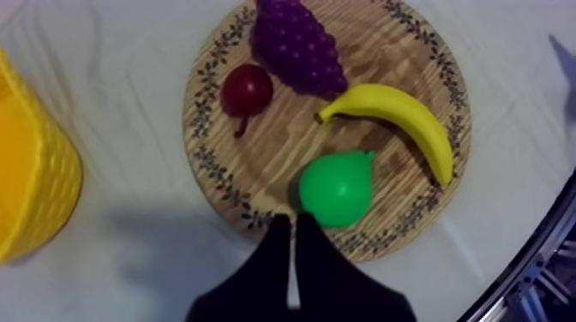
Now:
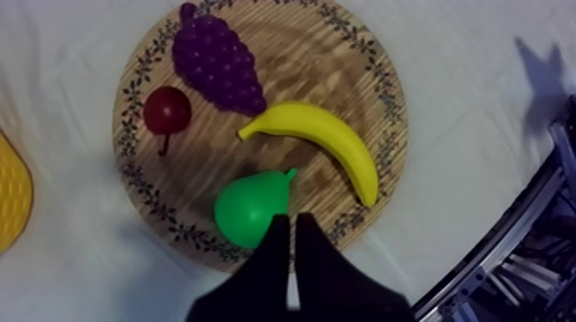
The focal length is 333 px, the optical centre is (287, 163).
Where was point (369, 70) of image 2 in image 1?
[433, 59]
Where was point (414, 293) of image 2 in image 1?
[482, 279]
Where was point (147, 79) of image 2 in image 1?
[224, 61]
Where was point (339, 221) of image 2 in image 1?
[415, 203]
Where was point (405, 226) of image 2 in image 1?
[474, 209]
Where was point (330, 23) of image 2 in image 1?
[395, 17]
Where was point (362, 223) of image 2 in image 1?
[436, 205]
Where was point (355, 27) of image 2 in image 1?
[417, 21]
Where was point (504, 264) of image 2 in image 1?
[559, 250]
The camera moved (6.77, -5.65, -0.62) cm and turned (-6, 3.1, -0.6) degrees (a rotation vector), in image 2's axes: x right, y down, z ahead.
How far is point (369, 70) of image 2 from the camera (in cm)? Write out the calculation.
Match in image 1: (433, 59)
Lens distortion: too large to triangulate
Depth ≈ 37.5 cm
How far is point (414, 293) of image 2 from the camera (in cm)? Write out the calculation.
Match in image 1: (482, 279)
Lens distortion: too large to triangulate
Depth ≈ 39.0 cm
